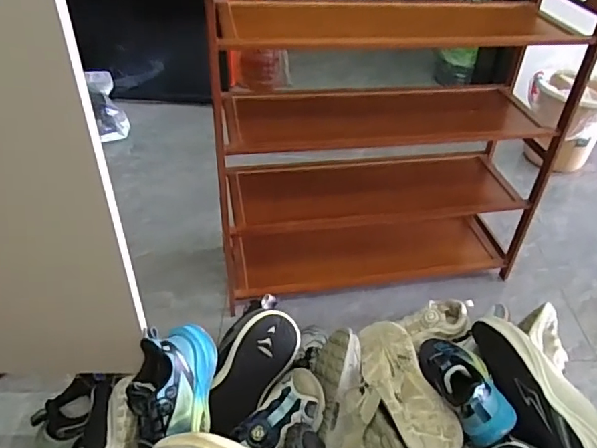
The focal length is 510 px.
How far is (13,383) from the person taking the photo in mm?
962

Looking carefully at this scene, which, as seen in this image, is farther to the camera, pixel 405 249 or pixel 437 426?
pixel 405 249

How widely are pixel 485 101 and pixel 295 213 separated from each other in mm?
471

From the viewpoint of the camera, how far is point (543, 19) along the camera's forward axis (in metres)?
0.953

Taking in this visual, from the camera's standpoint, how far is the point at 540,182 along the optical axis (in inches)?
39.80

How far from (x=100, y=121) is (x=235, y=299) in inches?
32.42

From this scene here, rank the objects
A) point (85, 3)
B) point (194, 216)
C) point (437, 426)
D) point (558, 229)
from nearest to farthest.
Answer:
point (437, 426), point (194, 216), point (558, 229), point (85, 3)

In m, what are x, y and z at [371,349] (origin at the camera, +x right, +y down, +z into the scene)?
(0.137, 0.233, 0.940)

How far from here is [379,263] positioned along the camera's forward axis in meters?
1.172

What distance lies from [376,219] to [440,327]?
0.967 ft

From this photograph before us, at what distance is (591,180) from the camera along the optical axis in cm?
149.5

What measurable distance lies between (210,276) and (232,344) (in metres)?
0.384

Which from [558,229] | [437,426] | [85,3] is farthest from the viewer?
[85,3]

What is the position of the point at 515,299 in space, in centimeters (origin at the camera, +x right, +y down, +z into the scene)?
(52.9, 18.4, 120.6)

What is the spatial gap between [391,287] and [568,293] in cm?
42.1

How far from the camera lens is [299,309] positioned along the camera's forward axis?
1.120m

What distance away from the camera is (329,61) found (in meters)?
2.153

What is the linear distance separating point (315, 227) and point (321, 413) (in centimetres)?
44.5

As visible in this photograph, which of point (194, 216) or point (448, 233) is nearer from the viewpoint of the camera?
point (448, 233)

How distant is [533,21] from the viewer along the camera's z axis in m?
0.976

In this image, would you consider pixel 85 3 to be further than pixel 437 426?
Yes

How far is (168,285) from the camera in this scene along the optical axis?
115.8cm

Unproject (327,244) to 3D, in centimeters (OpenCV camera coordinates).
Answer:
(6.7, 4.7, 115.6)
